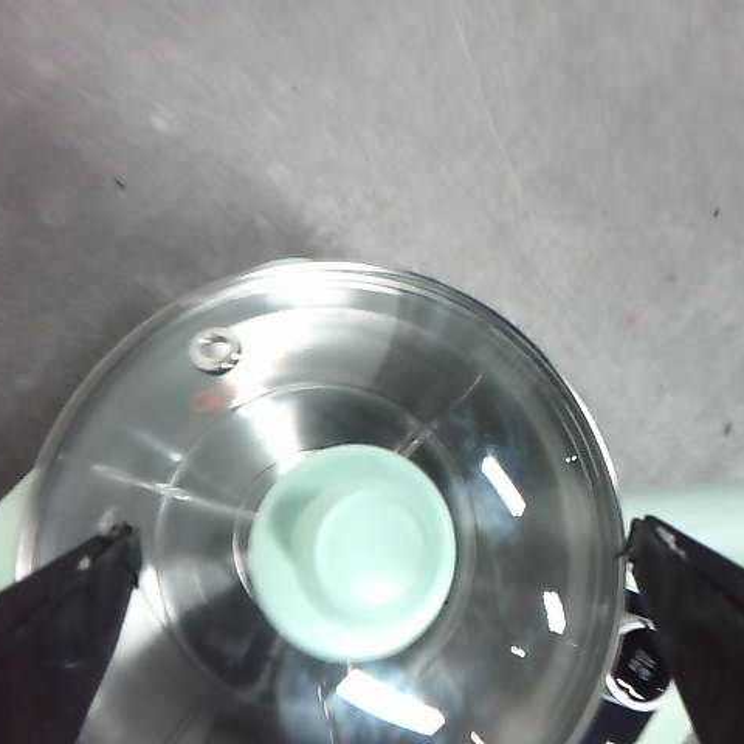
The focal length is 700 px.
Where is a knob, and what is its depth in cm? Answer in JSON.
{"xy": [351, 549], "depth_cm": 14.4}
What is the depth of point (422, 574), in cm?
14.7
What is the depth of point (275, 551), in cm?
16.1
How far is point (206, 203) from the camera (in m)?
0.35
